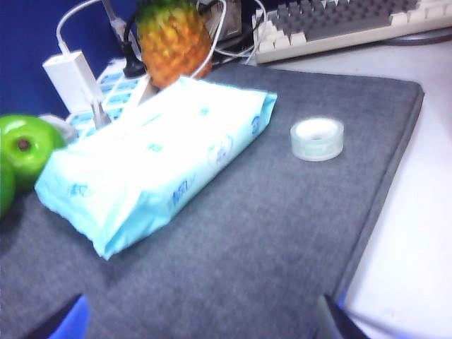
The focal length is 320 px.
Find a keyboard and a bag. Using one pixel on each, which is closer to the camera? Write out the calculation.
Keyboard: pixel (301, 27), depth: about 49.9 cm
Bag: pixel (118, 183), depth: about 23.8 cm
Depths: 23.8 < 49.9
Closer: bag
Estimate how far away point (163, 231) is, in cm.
25.2
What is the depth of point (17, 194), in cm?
30.0
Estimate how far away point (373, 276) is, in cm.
22.0
